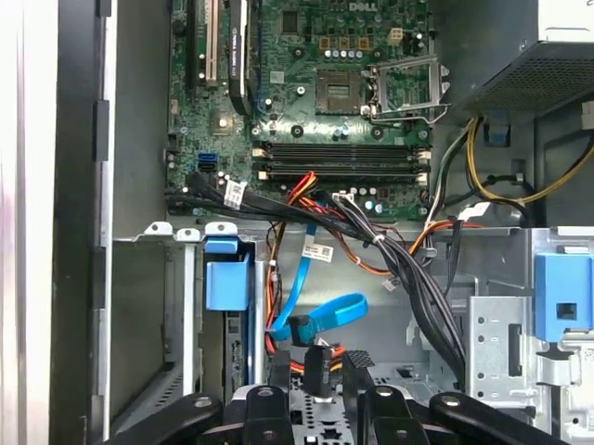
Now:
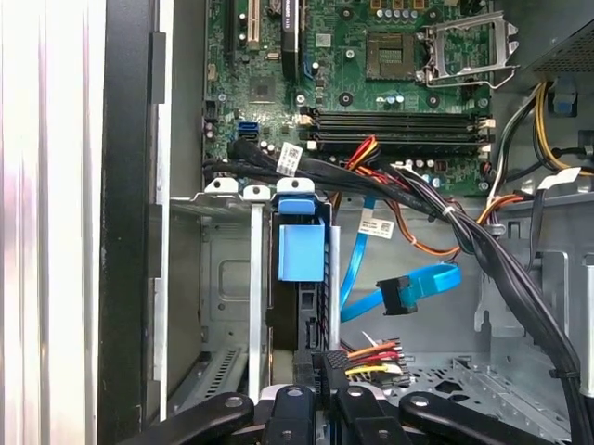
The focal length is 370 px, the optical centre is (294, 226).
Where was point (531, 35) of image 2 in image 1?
[460, 77]
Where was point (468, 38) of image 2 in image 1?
[409, 75]
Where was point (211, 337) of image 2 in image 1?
[174, 348]
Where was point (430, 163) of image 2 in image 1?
[372, 191]
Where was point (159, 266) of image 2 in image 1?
[103, 299]
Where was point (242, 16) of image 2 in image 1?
[202, 56]
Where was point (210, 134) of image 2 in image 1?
[171, 165]
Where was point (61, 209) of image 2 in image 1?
[38, 231]
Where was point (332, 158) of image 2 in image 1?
[283, 187]
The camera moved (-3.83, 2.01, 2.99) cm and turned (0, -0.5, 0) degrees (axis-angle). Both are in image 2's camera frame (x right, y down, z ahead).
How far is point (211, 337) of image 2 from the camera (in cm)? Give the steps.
Match in image 1: (174, 348)
Lens distortion: small
With the camera's turn undone = (174, 348) rotated by (0, 0.5, 0) degrees = (178, 348)
Parallax in x = 178 - 211 = -33 px
Pixels from centre = 178 - 294 = -116 px
Depth = (focal length * move right - pixels from centre * move ahead) / parallax = (370 * (-3.83) - (-116) * 2.99) / (-33) = (-1417.1 - (-346.84)) / (-33) = -1070.26 / (-33) = 32.4 cm
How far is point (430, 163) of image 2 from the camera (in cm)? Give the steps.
Match in image 1: (372, 191)
Lens distortion: small
With the camera's turn undone = (372, 191) rotated by (0, 0.5, 0) degrees = (375, 191)
Parallax in x = 375 - 430 = -55 px
Pixels from centre = 375 - 294 = 81 px
Depth = (focal length * move right - pixels from centre * move ahead) / parallax = (370 * (-3.83) - 81 * 2.99) / (-55) = (-1417.1 - 242.19) / (-55) = -1659.29 / (-55) = 30.2 cm
